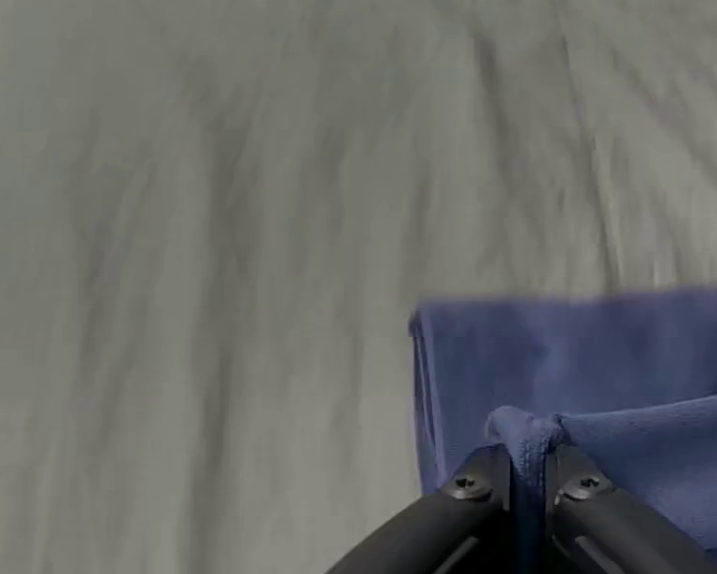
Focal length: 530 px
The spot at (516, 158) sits 215 mm from the camera.
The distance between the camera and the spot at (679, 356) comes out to 165 mm.
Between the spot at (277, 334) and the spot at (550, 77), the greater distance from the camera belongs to the spot at (550, 77).
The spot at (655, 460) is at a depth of 119 mm.
